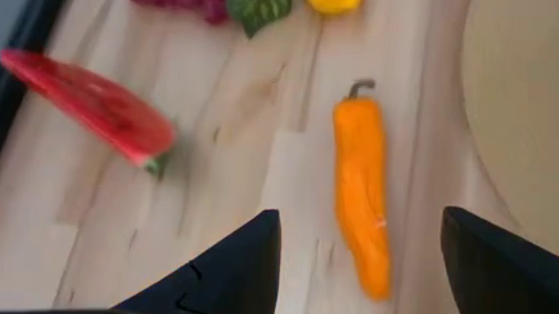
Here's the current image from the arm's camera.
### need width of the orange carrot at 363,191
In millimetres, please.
Maybe 31 millimetres.

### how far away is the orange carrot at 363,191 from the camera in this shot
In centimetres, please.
Estimated at 25.6 centimetres.

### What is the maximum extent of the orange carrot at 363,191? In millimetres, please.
Around 121 millimetres long.

